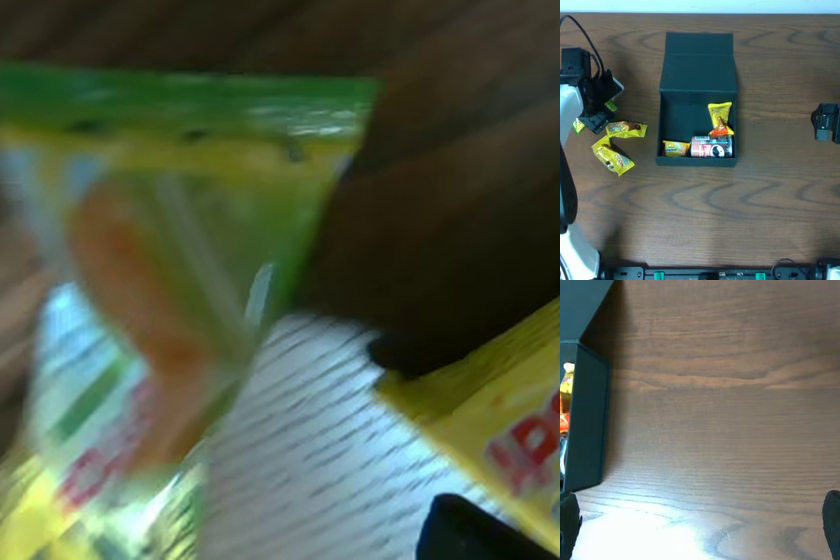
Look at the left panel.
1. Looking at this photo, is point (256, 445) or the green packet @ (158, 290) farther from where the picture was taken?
Point (256, 445)
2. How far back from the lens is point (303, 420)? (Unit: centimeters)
Approx. 13.3cm
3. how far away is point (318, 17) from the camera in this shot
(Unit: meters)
Approx. 0.111m
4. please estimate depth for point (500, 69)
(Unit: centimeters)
Approx. 11.1cm
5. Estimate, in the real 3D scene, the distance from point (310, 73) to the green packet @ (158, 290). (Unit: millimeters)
Approx. 46mm
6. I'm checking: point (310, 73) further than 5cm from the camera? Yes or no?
Yes
